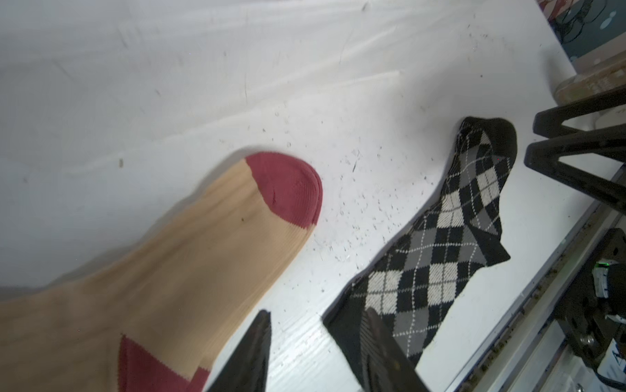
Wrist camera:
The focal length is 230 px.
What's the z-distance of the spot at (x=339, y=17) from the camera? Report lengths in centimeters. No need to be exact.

13

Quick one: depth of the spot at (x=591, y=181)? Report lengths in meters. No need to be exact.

0.13

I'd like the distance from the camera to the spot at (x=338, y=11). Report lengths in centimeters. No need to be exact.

12

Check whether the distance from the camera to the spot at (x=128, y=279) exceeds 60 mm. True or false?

true

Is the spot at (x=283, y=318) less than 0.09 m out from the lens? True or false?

false

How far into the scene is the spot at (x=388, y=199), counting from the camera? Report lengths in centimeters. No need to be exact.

23

